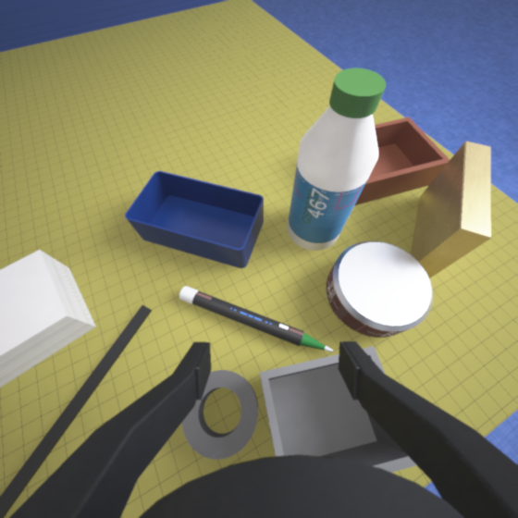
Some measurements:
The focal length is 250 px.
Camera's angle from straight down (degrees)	27
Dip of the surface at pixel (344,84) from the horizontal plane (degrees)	1
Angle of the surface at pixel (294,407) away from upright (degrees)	90
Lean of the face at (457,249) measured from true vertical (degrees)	0
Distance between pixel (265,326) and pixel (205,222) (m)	0.137
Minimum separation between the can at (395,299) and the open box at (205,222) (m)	0.082
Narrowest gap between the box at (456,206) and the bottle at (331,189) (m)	0.076
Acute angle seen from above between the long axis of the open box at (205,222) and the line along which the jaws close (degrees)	18
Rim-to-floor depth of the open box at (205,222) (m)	0.037
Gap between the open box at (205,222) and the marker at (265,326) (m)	0.037
